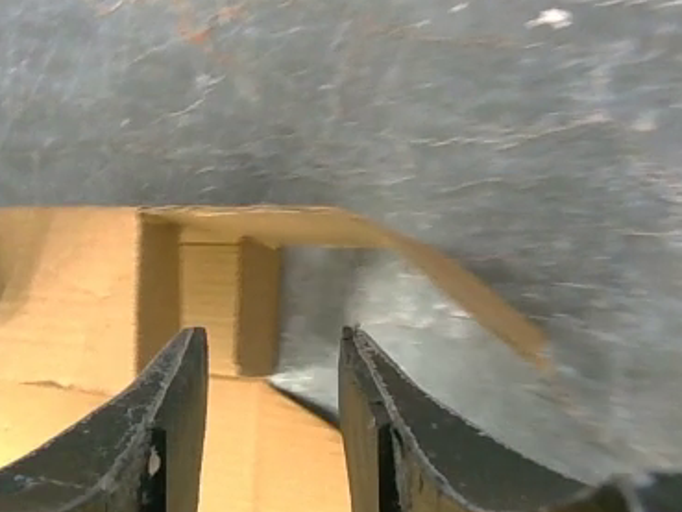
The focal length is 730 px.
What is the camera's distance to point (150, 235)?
18.8 cm

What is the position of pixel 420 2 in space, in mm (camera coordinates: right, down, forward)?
(28, -89, 257)

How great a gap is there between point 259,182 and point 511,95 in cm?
9.4

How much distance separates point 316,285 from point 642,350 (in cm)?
10.6

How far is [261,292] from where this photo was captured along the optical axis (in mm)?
244

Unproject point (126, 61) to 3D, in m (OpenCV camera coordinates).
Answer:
(-0.089, -0.081, 0.295)

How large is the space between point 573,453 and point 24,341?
0.166 meters

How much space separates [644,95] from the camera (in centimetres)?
23.1

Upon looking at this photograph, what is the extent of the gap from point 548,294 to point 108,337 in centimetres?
13.6

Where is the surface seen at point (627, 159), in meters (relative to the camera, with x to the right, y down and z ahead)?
(0.088, -0.030, 0.231)

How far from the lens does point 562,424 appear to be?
0.752ft

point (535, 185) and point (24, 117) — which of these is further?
point (24, 117)

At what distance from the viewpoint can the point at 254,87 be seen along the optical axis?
0.274 m

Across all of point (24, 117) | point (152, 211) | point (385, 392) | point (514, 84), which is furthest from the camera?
point (24, 117)

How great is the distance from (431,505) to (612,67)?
199 millimetres

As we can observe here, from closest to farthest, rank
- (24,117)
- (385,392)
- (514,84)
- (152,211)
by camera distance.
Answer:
(385,392), (152,211), (514,84), (24,117)

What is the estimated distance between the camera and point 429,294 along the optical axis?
246 millimetres

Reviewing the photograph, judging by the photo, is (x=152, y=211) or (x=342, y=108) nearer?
(x=152, y=211)

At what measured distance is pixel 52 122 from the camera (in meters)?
0.304

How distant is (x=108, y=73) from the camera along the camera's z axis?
0.297 metres

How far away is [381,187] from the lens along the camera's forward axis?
0.255 meters

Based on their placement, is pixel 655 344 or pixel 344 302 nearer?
pixel 655 344

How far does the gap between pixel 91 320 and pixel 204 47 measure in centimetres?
14.0
